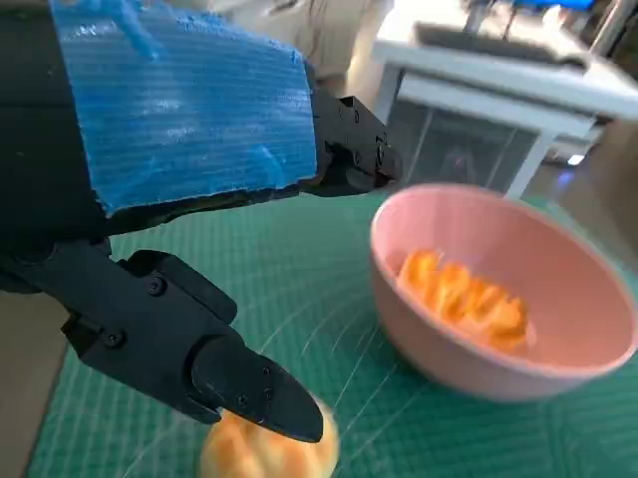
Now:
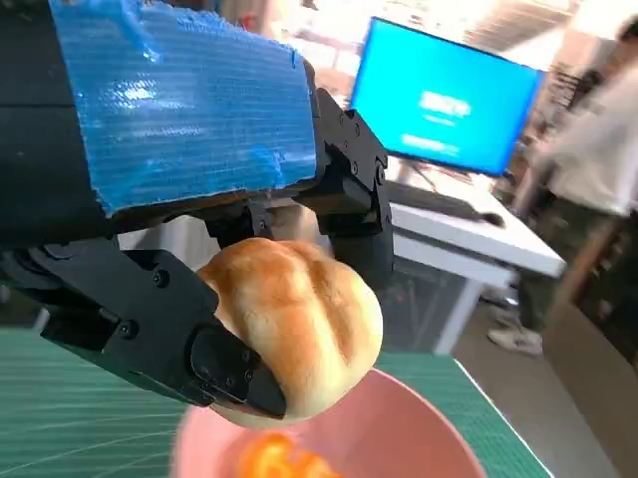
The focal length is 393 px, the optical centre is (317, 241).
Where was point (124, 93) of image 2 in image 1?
moved
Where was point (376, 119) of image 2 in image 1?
out of view
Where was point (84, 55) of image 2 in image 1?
on the gripper
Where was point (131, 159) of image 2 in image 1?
on the gripper
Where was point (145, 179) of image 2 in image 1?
on the gripper
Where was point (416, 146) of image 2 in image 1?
out of view
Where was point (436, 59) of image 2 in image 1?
out of view
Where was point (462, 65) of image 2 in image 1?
out of view
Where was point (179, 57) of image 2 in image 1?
on the gripper
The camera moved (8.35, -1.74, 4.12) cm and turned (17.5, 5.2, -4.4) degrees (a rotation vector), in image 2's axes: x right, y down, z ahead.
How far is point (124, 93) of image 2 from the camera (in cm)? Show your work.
In image 1: it moved, so can't triangulate
Depth: about 6.1 cm
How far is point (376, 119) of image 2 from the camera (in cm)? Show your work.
In image 1: out of view, so can't triangulate
Depth: about 102.0 cm
